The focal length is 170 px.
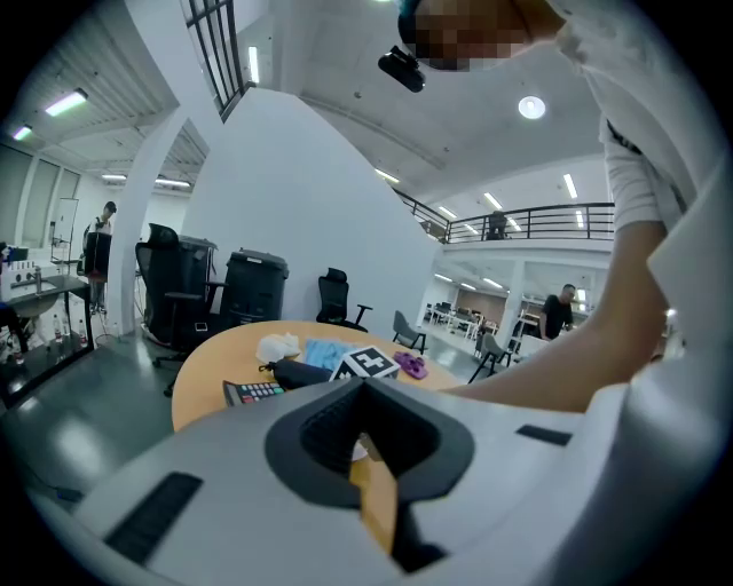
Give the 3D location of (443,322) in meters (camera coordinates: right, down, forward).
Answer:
(2.497, 0.941, 5.264)

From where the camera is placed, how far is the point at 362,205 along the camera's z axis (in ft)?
7.96

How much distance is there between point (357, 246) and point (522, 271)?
10.587ft

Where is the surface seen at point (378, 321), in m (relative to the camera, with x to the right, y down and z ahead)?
(0.207, 0.480, 2.924)

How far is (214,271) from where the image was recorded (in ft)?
5.08

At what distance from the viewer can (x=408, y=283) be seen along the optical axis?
10.441ft

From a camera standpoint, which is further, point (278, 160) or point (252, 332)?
point (278, 160)

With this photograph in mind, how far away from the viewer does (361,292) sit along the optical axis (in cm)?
266.9

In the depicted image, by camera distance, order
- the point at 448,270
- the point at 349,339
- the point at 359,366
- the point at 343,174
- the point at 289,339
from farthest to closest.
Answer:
1. the point at 448,270
2. the point at 343,174
3. the point at 349,339
4. the point at 289,339
5. the point at 359,366

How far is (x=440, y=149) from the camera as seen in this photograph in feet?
11.07

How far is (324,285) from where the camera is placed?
2.20 meters

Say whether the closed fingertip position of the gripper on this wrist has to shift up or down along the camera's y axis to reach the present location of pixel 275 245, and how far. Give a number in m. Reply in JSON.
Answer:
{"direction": "up", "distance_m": 0.636}

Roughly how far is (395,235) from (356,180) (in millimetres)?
1089

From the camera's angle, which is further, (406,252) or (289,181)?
(406,252)

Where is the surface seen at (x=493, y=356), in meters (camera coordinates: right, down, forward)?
(1.642, 0.825, 1.876)

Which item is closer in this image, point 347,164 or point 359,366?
point 359,366

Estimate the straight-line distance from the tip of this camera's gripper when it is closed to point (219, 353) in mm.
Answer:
548

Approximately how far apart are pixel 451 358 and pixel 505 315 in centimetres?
141.5

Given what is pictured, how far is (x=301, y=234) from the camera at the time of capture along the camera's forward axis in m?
2.07

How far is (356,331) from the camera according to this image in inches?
40.52

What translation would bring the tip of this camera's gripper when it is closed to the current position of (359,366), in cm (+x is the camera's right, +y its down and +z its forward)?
(-1.8, 4.7, 11.4)

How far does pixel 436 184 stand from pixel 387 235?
303.1 cm

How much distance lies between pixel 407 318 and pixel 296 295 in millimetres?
2104

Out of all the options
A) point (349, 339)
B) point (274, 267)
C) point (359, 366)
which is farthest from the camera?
point (274, 267)

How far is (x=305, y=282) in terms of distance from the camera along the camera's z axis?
7.196ft

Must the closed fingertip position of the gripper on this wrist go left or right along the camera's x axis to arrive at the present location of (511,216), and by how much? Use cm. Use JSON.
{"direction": "right", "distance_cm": 349.0}

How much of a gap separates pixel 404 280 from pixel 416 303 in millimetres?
586
